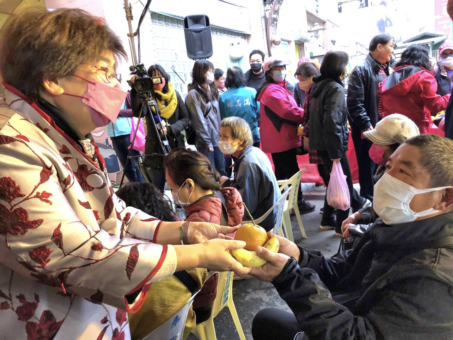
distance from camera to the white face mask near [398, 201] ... 103.7 centimeters
